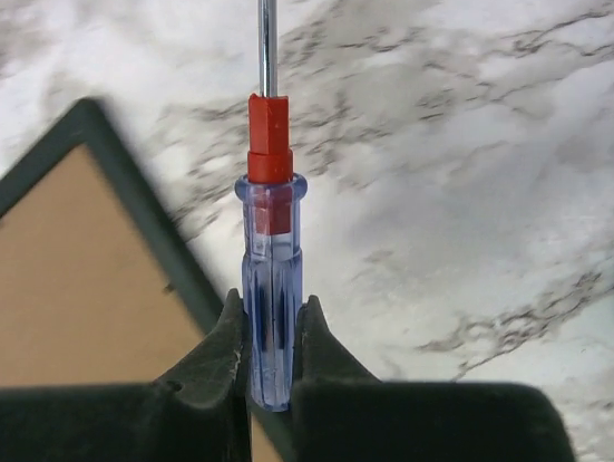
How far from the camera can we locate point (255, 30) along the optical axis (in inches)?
7.75

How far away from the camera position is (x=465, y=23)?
16.9cm

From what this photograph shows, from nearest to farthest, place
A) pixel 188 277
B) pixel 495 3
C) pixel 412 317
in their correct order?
pixel 495 3, pixel 412 317, pixel 188 277

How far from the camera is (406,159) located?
19.0 cm

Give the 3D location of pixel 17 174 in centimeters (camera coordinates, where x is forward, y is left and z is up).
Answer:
(25.4, 17.0, 3.3)

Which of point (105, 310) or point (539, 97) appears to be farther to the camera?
point (105, 310)

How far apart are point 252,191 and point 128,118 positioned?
146 mm

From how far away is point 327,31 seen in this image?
18.7 centimetres

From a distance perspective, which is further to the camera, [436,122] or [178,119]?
[178,119]

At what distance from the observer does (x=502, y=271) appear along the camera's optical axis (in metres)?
0.189

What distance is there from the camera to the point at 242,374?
3.25 inches

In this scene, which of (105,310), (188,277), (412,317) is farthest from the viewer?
(105,310)

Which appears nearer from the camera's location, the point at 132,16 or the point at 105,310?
the point at 132,16

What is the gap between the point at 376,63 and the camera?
184mm

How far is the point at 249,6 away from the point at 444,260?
14.2 cm

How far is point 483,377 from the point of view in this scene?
8.01 inches

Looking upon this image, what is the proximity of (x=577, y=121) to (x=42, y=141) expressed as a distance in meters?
0.260

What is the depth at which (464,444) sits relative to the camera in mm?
31

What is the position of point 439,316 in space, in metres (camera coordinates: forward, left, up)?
(0.203, -0.062, -0.040)

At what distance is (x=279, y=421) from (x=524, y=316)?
136mm

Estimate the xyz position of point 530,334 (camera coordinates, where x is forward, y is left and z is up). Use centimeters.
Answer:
(19.1, -9.9, -4.6)

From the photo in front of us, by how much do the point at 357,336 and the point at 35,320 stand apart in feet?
0.711

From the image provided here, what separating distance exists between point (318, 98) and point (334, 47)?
2.2cm
